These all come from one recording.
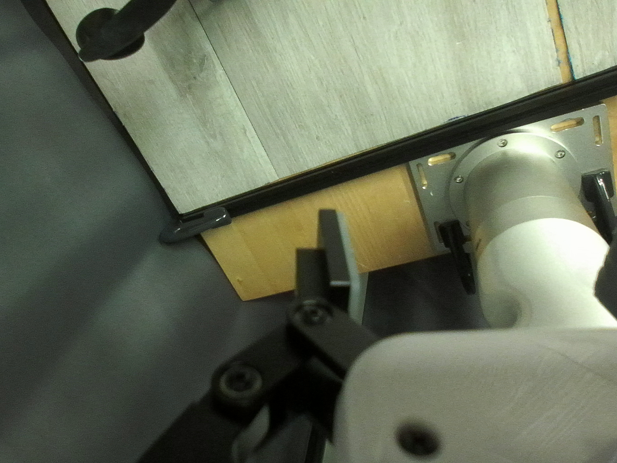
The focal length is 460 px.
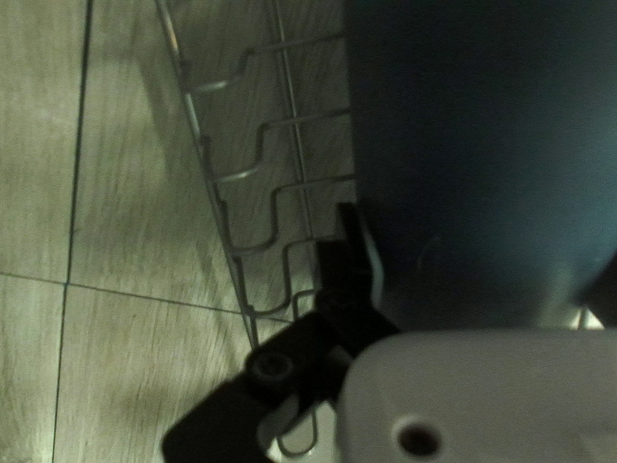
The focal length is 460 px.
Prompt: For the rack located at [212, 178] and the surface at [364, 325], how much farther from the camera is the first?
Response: 9.0 centimetres.

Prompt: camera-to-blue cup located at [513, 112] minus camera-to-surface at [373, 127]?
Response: -2.2 centimetres.

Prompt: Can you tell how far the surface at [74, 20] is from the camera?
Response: 15.8 centimetres.

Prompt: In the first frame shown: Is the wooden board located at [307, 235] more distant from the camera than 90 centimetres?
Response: Nope.

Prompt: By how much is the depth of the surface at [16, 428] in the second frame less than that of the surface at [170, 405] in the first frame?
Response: 26.5 centimetres.

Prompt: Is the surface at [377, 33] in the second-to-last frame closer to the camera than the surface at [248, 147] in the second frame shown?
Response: Nope.

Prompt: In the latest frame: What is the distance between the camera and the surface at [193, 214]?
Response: 20.0 centimetres.

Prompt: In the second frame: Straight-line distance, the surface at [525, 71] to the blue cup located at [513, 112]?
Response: 0.8 centimetres.

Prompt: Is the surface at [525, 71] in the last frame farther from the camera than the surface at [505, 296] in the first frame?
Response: Nope.

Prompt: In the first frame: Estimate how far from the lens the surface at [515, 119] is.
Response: 47.0 centimetres.

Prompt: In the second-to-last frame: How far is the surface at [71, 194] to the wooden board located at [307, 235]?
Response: 28.3 centimetres.

